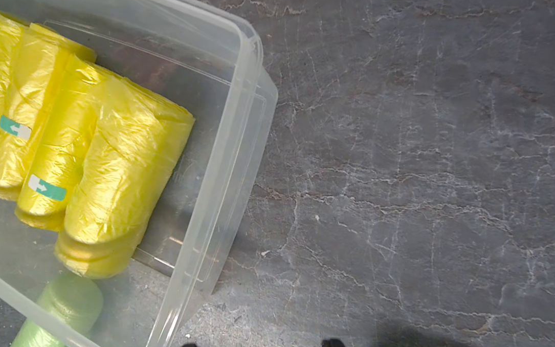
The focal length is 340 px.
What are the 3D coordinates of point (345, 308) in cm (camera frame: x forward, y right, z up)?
(24.9, 4.7, -9.0)

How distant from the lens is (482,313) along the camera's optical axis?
8.90 inches

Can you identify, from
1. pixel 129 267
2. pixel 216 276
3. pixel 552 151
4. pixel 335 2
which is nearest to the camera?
pixel 552 151

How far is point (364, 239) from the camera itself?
0.806ft

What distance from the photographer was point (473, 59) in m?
0.23

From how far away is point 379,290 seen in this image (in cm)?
24.3

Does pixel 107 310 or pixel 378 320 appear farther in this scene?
pixel 107 310

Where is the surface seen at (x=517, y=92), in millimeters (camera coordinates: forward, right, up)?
(223, 149, 47)

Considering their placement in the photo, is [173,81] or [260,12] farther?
[173,81]

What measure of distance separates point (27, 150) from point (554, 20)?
387 millimetres

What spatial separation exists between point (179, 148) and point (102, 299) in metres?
0.15

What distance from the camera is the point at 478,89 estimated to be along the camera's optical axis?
0.23 meters

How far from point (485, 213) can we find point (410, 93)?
87 millimetres

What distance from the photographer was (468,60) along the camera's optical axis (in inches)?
9.07

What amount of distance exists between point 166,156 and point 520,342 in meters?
0.26

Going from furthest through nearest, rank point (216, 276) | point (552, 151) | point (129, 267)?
1. point (129, 267)
2. point (216, 276)
3. point (552, 151)

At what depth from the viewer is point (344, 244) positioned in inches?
9.81

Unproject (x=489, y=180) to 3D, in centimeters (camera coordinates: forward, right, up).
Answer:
(22.6, 13.4, -0.4)

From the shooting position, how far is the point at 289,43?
26.2 centimetres

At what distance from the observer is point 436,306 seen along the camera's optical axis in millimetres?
233

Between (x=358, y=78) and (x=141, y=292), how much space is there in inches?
9.57

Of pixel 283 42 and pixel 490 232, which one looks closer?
pixel 490 232

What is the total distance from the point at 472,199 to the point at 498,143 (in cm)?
3.7
